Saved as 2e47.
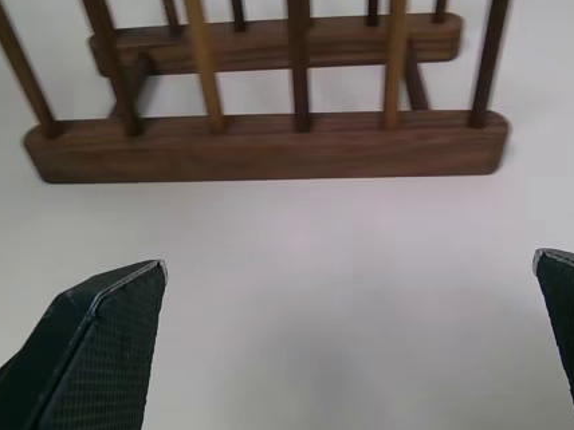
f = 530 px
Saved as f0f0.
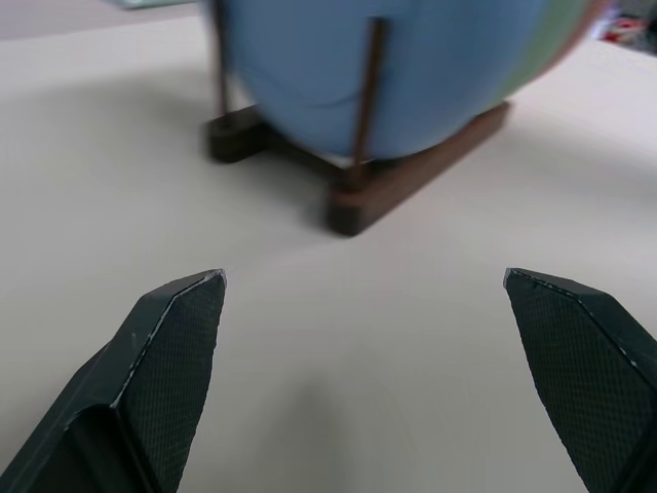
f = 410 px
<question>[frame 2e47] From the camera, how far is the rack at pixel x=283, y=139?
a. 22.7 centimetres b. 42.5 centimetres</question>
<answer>a</answer>
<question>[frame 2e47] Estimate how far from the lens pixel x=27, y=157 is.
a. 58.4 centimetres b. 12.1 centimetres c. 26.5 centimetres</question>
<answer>c</answer>
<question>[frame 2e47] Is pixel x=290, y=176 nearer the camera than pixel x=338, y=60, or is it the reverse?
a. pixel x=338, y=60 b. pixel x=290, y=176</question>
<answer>b</answer>
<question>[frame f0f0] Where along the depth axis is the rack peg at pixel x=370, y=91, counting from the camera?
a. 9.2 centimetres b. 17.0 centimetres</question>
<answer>b</answer>
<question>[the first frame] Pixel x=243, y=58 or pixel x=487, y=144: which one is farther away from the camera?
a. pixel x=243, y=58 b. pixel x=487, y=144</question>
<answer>a</answer>
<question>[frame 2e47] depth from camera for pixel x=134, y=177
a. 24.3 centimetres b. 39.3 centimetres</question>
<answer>a</answer>
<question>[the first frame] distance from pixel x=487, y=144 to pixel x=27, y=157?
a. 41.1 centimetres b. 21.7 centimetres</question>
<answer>b</answer>
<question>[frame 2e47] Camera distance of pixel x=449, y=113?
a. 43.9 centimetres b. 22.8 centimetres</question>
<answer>b</answer>
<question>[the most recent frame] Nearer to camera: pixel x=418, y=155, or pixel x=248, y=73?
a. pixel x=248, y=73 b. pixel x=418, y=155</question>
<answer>a</answer>
